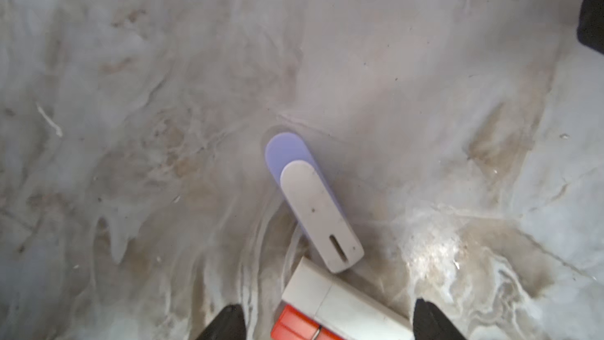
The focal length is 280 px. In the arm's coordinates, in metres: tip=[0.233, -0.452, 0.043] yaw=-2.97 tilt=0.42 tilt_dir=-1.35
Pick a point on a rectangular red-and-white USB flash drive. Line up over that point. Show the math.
Rectangular red-and-white USB flash drive: pixel (337, 326)
Going straight down, the gripper lands at: (332, 288)
Gap right in the image ≈ 0.002 m
Gap up in the image ≈ -0.014 m
Image right, in the arm's axes = (cos(yaw), sin(yaw)) = (cos(-2.97), sin(-2.97)) = (-0.985, -0.171)
Image up, in the arm's axes = (-sin(yaw), cos(yaw)) = (0.171, -0.985)
Move = gap right × image right + gap up × image up = 0.002 × (-0.985, -0.171) + (-0.014) × (0.171, -0.985) = (-0.004, 0.013) m
Goal = tip + move = (0.233, -0.452) + (-0.004, 0.013) = (0.229, -0.439) m
Distance to move = √((-0.004)² + 0.013²) = 0.014 m
Lined up before moving (within 0.02 m)? 0.014 < 0.02, so yes
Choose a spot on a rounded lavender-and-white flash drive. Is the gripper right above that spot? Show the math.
Rounded lavender-and-white flash drive: pixel (311, 203)
Going straight down, the gripper lands at: (332, 288)
Gap right in the image ≈ -0.009 m
Gap up in the image ≈ 0.031 m
Image right, in the arm's axes = (cos(yaw), sin(yaw)) = (cos(-2.97), sin(-2.97)) = (-0.985, -0.171)
Image up, in the arm's axes = (-sin(yaw), cos(yaw)) = (0.171, -0.985)
Move = gap right × image right + gap up × image up = -0.009 × (-0.985, -0.171) + 0.031 × (0.171, -0.985) = (0.014, -0.029) m
Goal = tip + move = (0.233, -0.452) + (0.014, -0.029) = (0.247, -0.481) m
Distance to move = √(0.014² + (-0.029)²) = 0.032 m
Lined up (within 0.02 m)? 0.032 ≥ 0.02, so no
